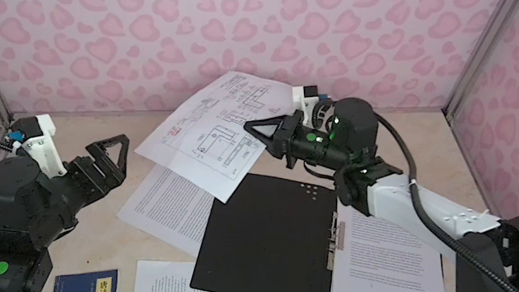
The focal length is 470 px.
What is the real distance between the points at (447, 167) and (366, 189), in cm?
56.5
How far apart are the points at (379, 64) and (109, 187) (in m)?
0.816
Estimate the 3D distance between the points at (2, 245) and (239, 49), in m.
0.753
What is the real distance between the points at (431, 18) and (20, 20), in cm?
93.0
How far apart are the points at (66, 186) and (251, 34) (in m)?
0.640
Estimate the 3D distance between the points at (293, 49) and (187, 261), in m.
0.557
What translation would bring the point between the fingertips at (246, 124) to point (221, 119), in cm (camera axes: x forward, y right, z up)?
2.8, -4.3, 1.2
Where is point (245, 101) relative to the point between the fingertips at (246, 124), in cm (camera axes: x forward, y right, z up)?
5.8, 0.4, 4.8
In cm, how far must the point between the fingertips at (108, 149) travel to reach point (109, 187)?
9.9
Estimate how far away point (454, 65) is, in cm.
116.1
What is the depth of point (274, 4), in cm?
103.5
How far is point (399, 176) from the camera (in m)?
0.677
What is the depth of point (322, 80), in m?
1.194
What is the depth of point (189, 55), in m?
1.133
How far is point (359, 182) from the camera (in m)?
0.692
